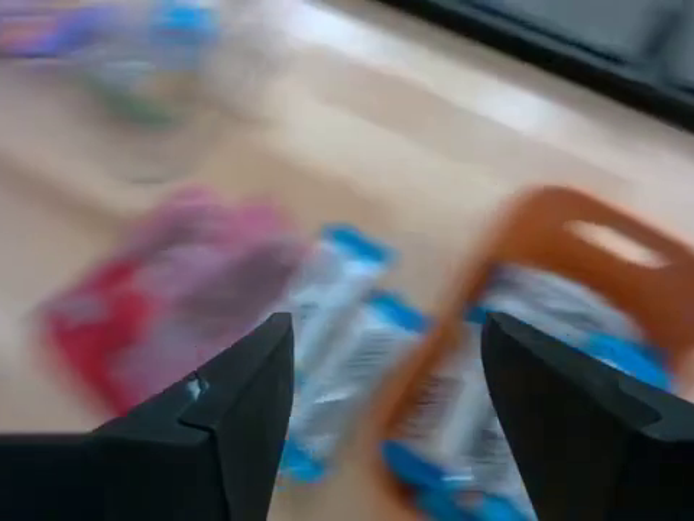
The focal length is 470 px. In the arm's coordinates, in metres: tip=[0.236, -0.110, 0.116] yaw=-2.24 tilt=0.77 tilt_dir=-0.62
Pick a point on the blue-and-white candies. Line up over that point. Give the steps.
Blue-and-white candies: pixel (350, 335)
Spot straight below the gripper: (393, 400)
Error right in the picture ≈ -0.020 m
Error up in the picture ≈ 0.030 m
Picture right, in the arm's axes = (cos(yaw), sin(yaw)) = (cos(-2.24), sin(-2.24)) = (-0.620, -0.784)
Picture up, in the arm's axes = (-sin(yaw), cos(yaw)) = (0.784, -0.620)
Move = error right × picture right + error up × picture up = -0.020 × (-0.620, -0.784) + 0.030 × (0.784, -0.620) = (0.036, -0.003) m
Target = tip + move = (0.236, -0.110) + (0.036, -0.003) = (0.272, -0.113) m
Length of the move = √(0.036² + (-0.003)²) = 0.036 m
Lined up before moving (within 0.02 m)? 0.036 ≥ 0.02, so no
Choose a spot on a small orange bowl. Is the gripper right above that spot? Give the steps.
Small orange bowl: pixel (619, 238)
Spot straight below the gripper: (393, 400)
Error right in the picture ≈ 0.102 m
Error up in the picture ≈ 0.066 m
Picture right, in the arm's axes = (cos(yaw), sin(yaw)) = (cos(-2.24), sin(-2.24)) = (-0.620, -0.784)
Picture up, in the arm's axes = (-sin(yaw), cos(yaw)) = (0.784, -0.620)
Move = error right × picture right + error up × picture up = 0.102 × (-0.620, -0.784) + 0.066 × (0.784, -0.620) = (-0.011, -0.121) m
Target = tip + move = (0.236, -0.110) + (-0.011, -0.121) = (0.225, -0.231) m
Length of the move = √((-0.011)² + (-0.121)²) = 0.121 m
Lined up (within 0.02 m)? 0.121 ≥ 0.02, so no
